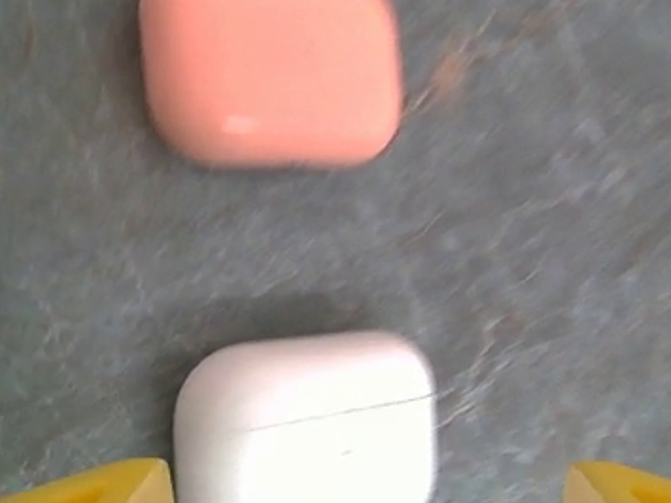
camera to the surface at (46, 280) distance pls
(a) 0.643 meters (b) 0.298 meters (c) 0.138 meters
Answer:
(c) 0.138 meters
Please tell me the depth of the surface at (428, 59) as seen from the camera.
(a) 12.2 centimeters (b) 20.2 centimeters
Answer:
(b) 20.2 centimeters
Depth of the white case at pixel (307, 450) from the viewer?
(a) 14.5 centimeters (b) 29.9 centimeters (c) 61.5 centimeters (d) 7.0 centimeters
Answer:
(a) 14.5 centimeters
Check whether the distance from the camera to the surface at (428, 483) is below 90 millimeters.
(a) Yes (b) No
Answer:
(b) No
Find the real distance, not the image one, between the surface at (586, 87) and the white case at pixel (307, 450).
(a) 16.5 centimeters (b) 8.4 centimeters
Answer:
(a) 16.5 centimeters
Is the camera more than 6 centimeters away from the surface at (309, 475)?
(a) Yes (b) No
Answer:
(a) Yes
